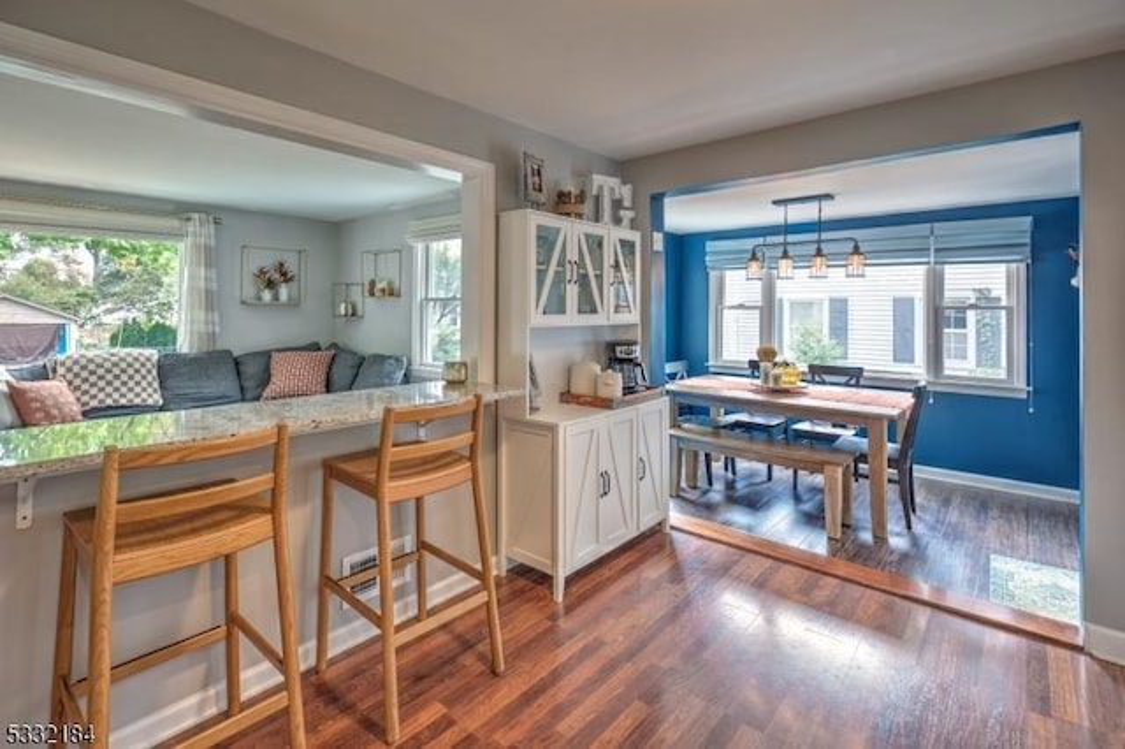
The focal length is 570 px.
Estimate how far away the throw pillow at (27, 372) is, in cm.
416.0
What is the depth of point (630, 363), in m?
3.348
